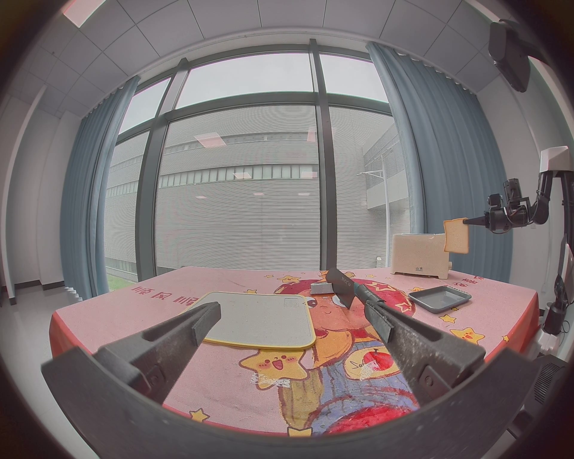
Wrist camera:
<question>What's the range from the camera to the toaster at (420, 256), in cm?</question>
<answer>I'd say 46.5 cm.</answer>
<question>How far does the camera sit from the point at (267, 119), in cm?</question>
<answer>The camera is 110.1 cm from the point at (267, 119).</answer>
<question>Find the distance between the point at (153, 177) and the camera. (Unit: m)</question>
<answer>1.061 m from the camera.</answer>
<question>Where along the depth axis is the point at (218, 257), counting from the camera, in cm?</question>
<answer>Depth: 110.3 cm.</answer>
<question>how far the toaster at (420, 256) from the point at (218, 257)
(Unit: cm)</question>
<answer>Around 120.3 cm, point to point.</answer>
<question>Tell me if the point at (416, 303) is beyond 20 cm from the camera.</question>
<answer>yes</answer>
